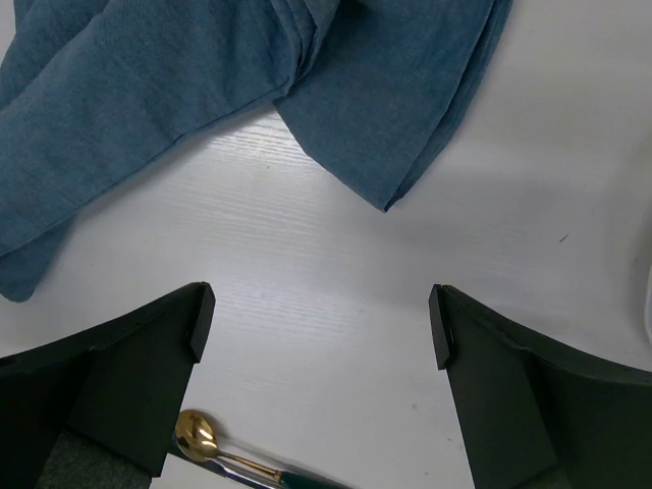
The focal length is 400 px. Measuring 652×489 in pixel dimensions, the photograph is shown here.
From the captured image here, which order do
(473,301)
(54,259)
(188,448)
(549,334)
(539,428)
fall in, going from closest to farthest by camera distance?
(539,428), (473,301), (549,334), (54,259), (188,448)

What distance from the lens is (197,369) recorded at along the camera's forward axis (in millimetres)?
319

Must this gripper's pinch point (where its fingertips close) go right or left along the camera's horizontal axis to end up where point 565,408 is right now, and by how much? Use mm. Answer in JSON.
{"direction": "right", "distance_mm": 44}

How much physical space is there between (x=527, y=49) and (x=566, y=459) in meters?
0.23

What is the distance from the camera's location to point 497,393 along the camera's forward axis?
0.306 feet

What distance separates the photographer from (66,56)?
0.690 ft

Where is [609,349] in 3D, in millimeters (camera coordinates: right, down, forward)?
(186, 73, 267)

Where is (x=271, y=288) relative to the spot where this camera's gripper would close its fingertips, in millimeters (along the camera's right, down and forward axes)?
(-40, 15, 141)

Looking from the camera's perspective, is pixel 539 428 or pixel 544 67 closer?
pixel 539 428

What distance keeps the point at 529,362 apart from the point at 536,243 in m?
0.20

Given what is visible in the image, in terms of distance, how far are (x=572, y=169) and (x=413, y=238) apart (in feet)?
0.34

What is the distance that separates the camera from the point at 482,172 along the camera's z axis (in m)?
0.25

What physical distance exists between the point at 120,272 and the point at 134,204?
57 millimetres

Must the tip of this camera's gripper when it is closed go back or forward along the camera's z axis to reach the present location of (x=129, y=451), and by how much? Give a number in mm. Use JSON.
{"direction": "back", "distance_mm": 52}

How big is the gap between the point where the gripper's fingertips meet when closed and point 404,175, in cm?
11.1

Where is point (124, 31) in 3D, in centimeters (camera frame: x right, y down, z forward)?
(-10.6, -10.6, 19.9)

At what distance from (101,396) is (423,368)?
24.1 cm

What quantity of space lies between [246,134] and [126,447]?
0.21m

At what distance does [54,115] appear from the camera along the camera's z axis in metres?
0.22

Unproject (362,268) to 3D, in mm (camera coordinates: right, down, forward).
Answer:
(19, 19, 277)

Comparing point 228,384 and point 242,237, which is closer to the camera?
point 242,237

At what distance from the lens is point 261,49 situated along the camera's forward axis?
217 millimetres

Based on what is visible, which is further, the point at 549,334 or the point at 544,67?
the point at 549,334

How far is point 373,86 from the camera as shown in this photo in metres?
0.24

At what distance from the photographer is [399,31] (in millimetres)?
231

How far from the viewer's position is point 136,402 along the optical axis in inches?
3.91

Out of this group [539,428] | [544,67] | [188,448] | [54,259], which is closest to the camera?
[539,428]
